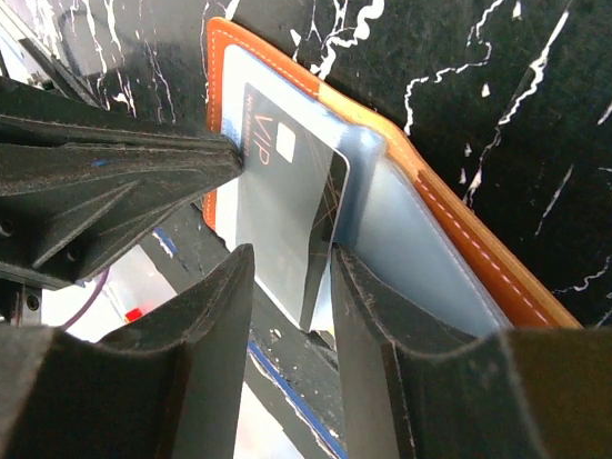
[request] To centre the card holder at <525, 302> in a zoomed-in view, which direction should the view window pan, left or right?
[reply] right
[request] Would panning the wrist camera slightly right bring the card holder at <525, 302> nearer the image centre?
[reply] yes
